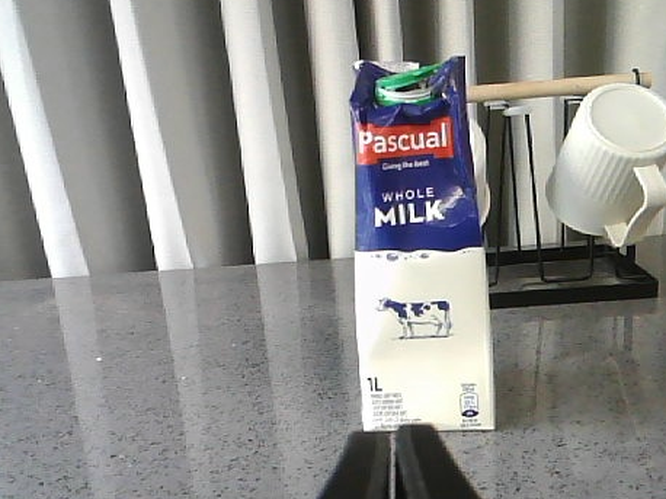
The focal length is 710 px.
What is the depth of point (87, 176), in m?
0.754
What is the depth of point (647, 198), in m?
0.514
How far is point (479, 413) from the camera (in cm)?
39.5
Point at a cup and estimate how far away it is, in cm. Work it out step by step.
Location: (605, 189)
Edge pixels: (588, 233), (650, 90)
Span in the image = sqrt((650 - 588)^2 + (233 - 90)^2) = 156 px
Actual span ≈ 11.8 cm
Depth = focal length * actual span / span in the image = 710 * 11.8 / 156 = 53.7 cm
